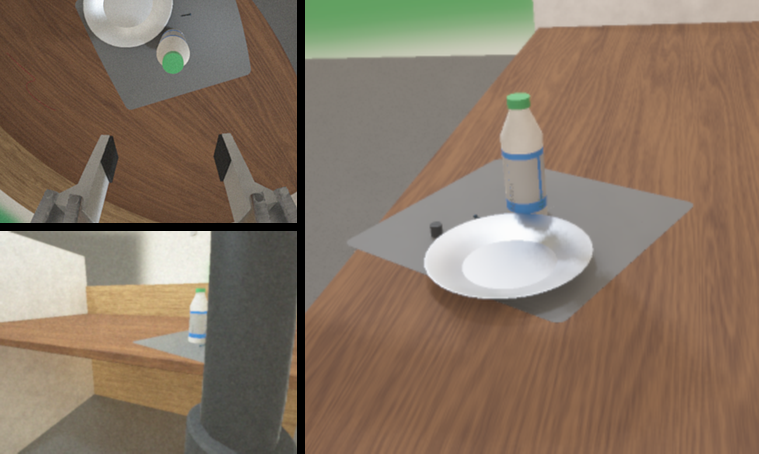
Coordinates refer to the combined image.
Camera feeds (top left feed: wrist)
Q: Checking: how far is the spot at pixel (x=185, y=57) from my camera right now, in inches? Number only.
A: 10
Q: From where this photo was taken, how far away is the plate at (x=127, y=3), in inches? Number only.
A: 13
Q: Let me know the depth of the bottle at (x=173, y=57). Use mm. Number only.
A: 219
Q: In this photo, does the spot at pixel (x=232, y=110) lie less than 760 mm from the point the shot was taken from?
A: yes
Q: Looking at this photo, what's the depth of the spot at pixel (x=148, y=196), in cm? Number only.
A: 78
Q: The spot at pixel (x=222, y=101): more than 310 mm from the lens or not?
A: yes
